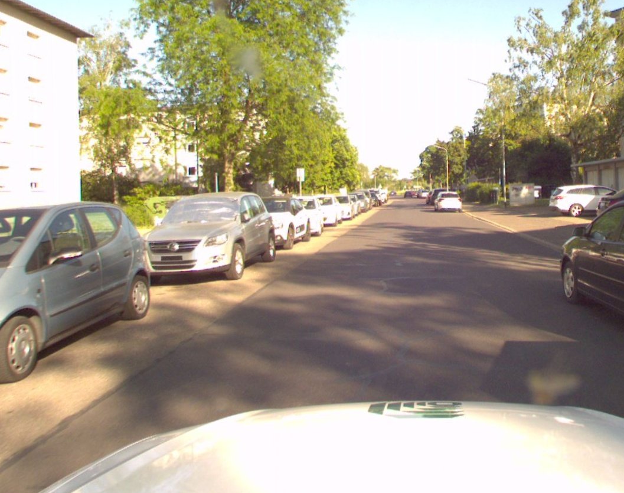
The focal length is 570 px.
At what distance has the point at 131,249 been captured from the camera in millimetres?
7888

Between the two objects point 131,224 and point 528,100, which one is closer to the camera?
point 131,224

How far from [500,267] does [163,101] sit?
110 feet

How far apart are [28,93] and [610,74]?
132 feet

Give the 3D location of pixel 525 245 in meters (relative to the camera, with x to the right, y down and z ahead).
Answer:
(5.62, 0.01, 14.42)

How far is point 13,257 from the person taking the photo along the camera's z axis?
5944 millimetres

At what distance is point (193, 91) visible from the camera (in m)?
39.2

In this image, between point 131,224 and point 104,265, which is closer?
point 104,265

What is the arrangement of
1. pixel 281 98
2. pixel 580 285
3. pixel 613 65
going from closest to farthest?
pixel 580 285 → pixel 281 98 → pixel 613 65

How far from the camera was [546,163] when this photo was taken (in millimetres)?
55388

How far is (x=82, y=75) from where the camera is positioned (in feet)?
163

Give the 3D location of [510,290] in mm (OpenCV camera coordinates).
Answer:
(2961, 649, 8239)

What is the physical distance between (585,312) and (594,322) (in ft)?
1.79

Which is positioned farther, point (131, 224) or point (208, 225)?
point (208, 225)

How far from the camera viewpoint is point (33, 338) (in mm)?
5850

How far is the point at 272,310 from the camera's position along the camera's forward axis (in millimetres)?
7801

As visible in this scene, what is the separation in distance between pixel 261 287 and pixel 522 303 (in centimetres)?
433

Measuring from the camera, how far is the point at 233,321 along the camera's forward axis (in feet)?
24.0

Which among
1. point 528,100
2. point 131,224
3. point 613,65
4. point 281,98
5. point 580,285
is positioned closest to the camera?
point 580,285

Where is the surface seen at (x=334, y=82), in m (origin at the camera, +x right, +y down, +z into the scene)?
(1.75, -11.71, 40.67)

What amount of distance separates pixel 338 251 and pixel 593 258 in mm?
9083

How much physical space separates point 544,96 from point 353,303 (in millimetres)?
31026

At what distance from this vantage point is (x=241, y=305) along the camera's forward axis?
832cm
